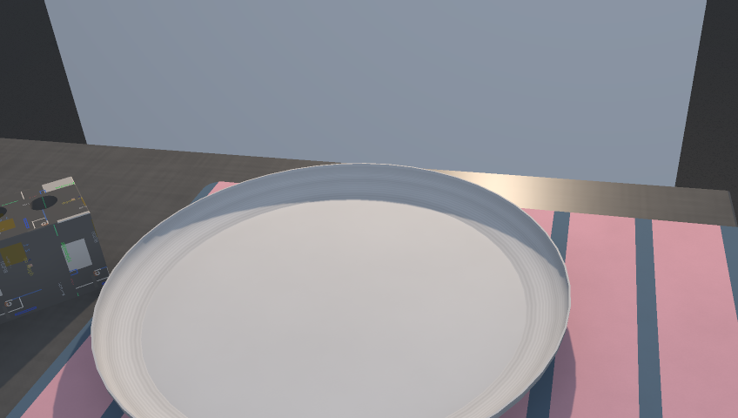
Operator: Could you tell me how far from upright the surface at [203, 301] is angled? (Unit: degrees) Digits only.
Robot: 90
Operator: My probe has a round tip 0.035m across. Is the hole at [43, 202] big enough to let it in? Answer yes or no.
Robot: no
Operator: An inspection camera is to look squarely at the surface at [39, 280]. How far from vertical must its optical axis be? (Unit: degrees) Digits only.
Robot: 90
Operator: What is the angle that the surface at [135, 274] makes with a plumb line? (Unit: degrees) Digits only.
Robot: 61
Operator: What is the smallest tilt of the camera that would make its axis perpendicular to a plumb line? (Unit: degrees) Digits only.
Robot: 32
